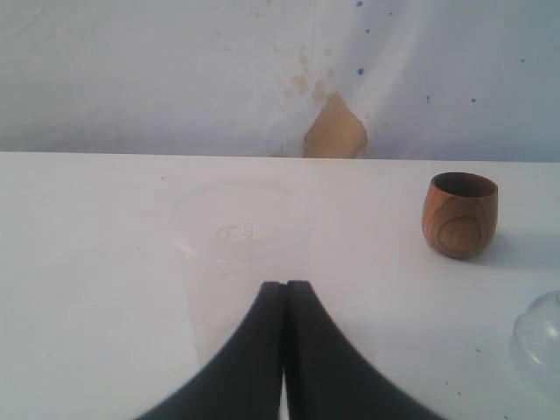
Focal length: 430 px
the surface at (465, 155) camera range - 76.4 centimetres
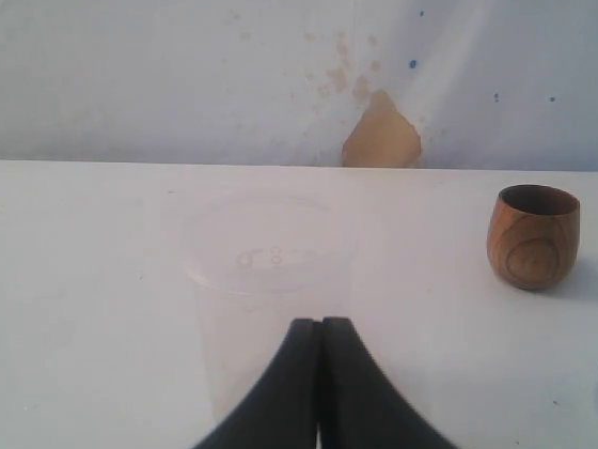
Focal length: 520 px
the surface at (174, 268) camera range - 51.7 centimetres
